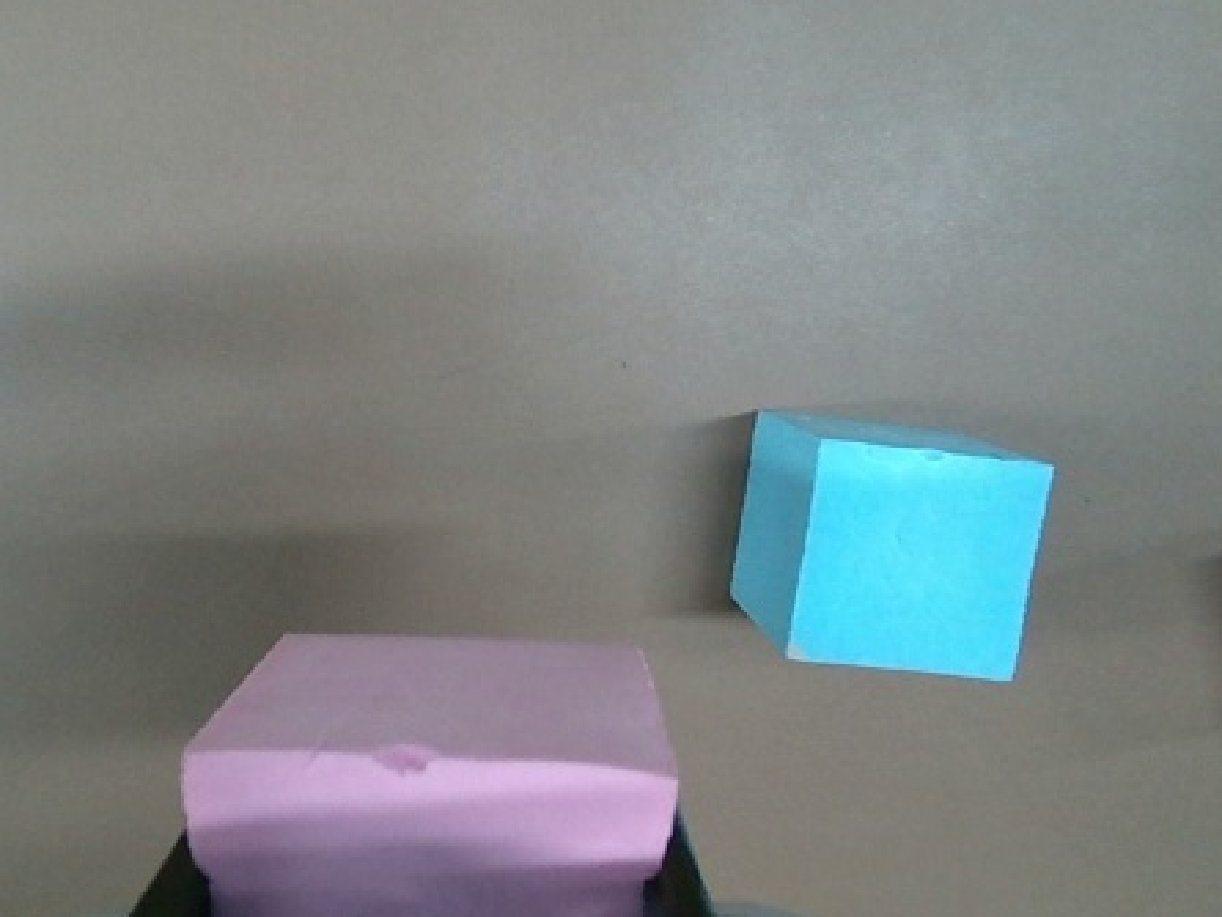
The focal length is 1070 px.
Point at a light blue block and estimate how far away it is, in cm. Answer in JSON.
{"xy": [891, 542], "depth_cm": 27.0}
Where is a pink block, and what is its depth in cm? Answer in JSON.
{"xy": [432, 819], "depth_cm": 12.5}
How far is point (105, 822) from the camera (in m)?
0.340
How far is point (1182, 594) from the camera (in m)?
0.334
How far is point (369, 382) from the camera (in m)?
0.320
